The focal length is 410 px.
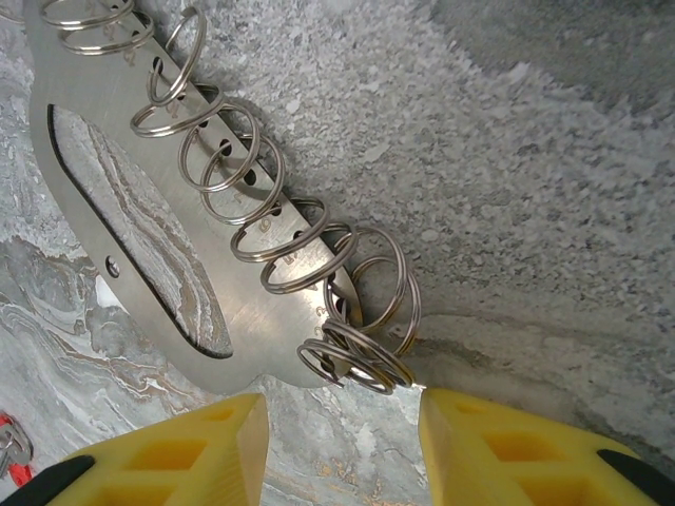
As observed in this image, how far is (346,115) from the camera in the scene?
8.7cm

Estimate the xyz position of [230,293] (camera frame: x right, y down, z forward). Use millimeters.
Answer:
(-30, 11, 116)

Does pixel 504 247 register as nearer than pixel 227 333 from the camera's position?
Yes

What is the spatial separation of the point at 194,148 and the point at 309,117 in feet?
0.124

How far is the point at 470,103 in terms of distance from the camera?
0.074 metres

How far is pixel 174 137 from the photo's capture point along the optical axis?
0.114 m

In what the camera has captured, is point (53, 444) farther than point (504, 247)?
Yes

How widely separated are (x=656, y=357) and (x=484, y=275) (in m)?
0.031

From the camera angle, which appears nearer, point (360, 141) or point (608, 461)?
point (608, 461)

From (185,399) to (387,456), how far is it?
0.247 ft

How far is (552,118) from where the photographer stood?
0.069 m

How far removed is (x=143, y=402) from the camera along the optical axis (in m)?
0.155

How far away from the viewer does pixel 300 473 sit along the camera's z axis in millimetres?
121

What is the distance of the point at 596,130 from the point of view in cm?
6.6

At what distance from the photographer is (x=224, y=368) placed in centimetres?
12.6

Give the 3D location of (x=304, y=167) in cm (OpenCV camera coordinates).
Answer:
(-0.8, -2.0, 9.5)

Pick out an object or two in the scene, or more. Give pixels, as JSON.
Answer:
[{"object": "keyring", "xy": [242, 219]}]
